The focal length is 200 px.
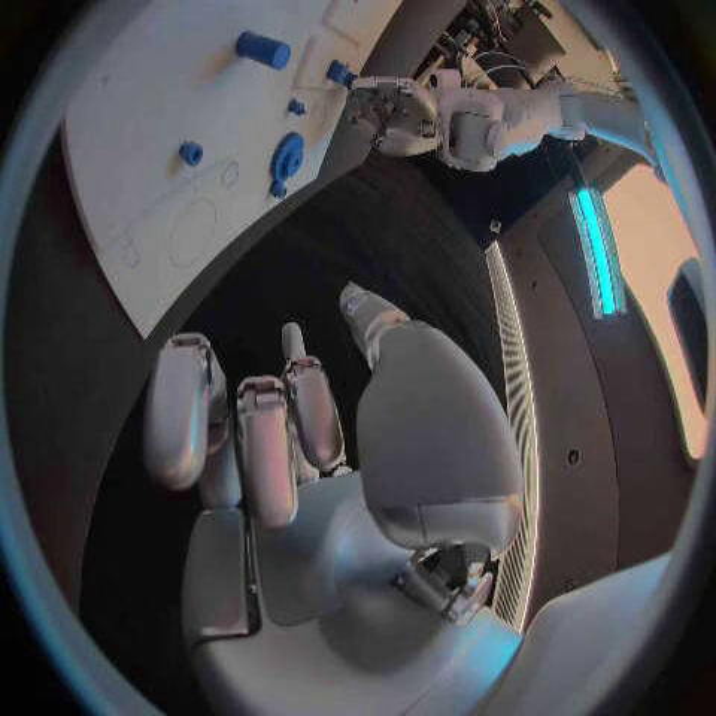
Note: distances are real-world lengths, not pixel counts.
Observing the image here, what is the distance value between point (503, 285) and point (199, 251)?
2425 mm

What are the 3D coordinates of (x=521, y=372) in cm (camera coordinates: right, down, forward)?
(132.3, 9.0, 125.0)

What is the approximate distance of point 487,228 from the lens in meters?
2.072

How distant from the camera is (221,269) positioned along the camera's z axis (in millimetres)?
270

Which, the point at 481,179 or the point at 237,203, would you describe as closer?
the point at 237,203

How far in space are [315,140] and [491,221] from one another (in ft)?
9.068

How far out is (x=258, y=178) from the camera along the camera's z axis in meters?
0.204

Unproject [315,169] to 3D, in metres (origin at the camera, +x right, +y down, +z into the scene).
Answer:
(-0.074, -0.302, 0.332)

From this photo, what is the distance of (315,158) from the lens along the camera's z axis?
30.3 cm

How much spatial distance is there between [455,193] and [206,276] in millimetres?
2662

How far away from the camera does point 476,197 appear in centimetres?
187.7

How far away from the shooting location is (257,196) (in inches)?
8.90

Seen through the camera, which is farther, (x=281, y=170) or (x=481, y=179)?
(x=481, y=179)

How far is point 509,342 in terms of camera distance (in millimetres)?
1447

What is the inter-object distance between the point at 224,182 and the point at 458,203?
2689 mm

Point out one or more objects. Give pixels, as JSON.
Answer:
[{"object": "board", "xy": [166, 134]}]

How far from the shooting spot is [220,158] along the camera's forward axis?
0.415 feet
